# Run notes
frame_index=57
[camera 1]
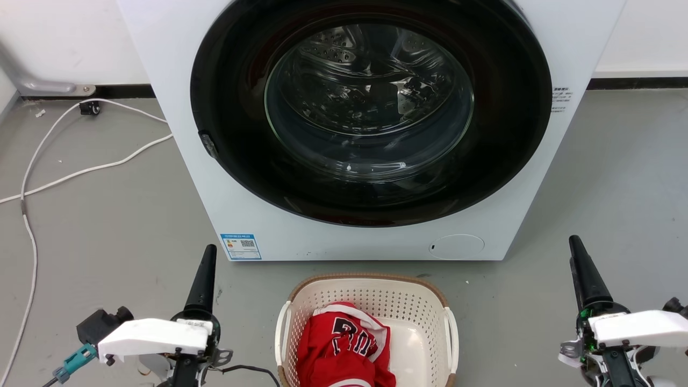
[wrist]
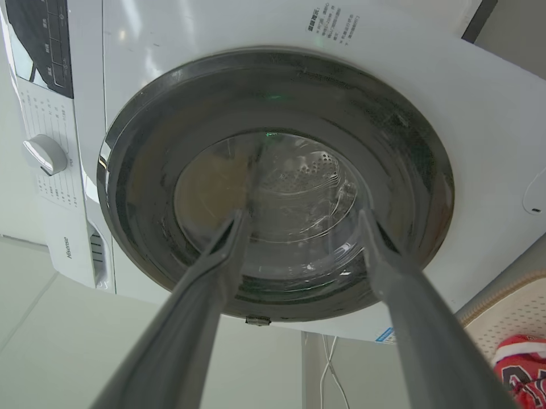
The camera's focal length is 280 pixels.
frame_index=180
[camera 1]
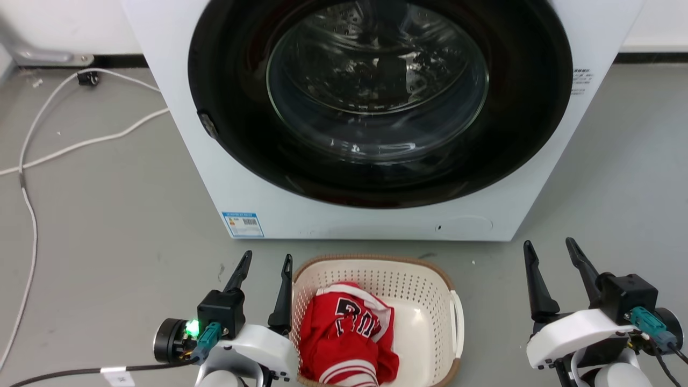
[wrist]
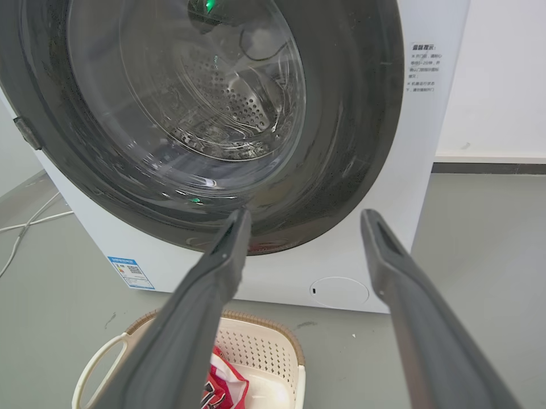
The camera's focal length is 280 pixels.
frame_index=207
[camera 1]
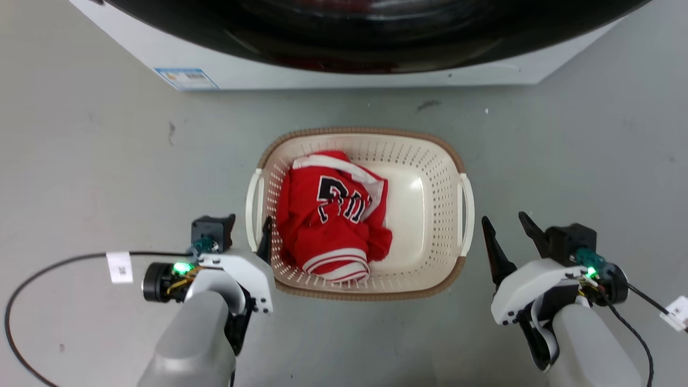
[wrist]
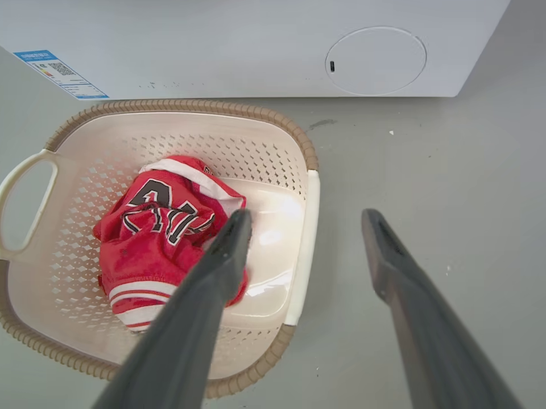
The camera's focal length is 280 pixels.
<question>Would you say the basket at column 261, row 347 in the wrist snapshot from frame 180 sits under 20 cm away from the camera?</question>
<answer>No</answer>
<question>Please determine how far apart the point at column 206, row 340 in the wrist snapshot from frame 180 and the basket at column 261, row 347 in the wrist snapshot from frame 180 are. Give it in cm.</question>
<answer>47.3</answer>
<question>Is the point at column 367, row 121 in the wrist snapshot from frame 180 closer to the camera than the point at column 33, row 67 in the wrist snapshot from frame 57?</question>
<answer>Yes</answer>
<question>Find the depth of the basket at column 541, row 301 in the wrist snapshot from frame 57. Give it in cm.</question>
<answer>35.8</answer>
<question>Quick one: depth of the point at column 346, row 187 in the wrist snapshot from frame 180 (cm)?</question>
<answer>33.8</answer>
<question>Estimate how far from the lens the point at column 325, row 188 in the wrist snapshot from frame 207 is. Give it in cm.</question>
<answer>39.3</answer>
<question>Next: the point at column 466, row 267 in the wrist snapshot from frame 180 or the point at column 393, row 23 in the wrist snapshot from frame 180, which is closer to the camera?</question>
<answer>point at column 393, row 23 in the wrist snapshot from frame 180</answer>
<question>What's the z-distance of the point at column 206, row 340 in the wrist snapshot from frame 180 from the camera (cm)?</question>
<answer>7.5</answer>
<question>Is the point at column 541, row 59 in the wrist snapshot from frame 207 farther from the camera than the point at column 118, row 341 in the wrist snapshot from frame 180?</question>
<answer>No</answer>
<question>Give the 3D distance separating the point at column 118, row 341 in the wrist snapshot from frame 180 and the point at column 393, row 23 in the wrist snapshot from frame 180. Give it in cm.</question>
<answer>56.3</answer>
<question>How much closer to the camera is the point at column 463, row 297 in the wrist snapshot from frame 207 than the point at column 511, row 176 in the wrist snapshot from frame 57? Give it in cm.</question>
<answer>7.1</answer>
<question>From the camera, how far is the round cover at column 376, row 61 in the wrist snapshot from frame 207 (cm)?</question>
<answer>32.4</answer>
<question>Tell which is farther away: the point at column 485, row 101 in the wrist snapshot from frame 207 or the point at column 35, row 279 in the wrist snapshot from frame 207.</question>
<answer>point at column 485, row 101 in the wrist snapshot from frame 207</answer>
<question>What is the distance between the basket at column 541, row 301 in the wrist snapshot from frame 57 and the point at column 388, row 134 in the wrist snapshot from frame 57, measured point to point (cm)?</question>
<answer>33.5</answer>
